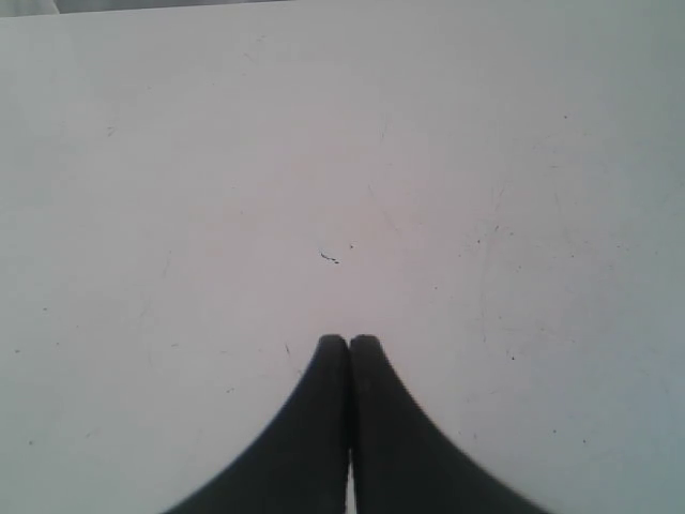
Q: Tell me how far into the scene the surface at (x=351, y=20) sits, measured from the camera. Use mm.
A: 610
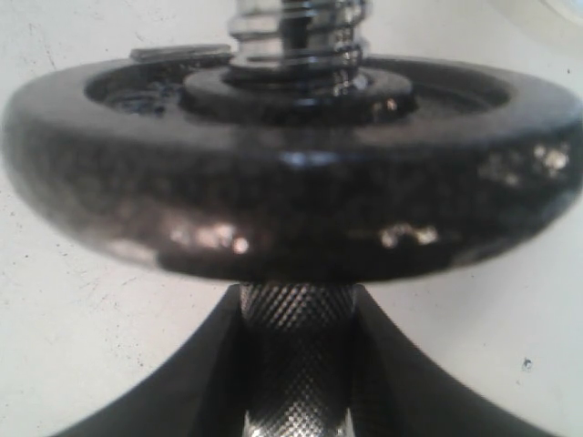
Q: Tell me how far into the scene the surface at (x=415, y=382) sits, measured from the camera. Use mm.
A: 73
